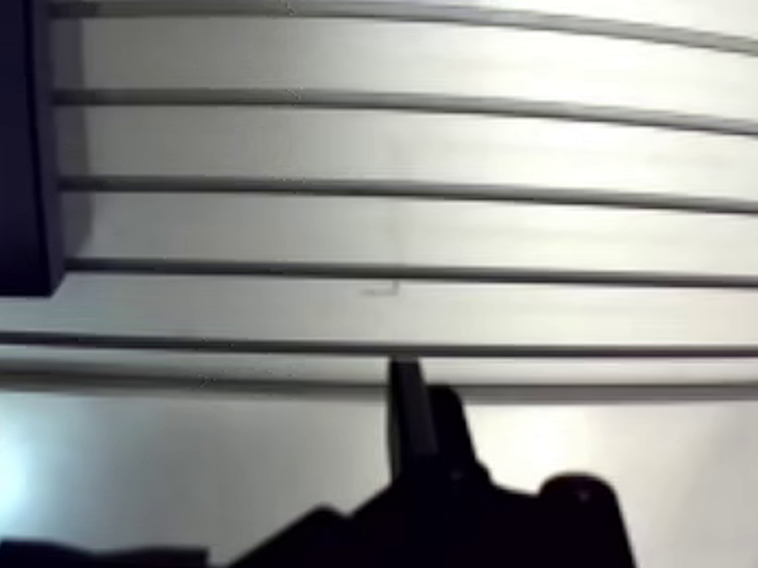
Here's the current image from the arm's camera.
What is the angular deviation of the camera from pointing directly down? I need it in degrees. 22 degrees
